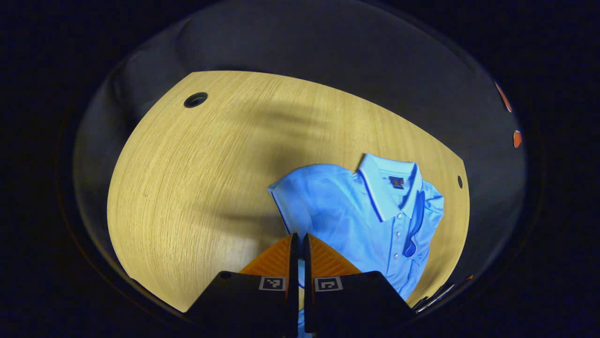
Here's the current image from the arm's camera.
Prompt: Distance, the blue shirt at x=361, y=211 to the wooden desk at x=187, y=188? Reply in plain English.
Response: roughly 26.0 centimetres

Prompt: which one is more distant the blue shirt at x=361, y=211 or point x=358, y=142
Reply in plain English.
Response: My answer is point x=358, y=142.

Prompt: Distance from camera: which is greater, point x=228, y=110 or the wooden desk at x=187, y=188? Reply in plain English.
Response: Farther: point x=228, y=110

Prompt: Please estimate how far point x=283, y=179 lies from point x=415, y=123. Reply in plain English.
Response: About 41.5 centimetres.

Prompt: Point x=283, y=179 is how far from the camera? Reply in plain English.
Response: Approximately 20.2 centimetres.

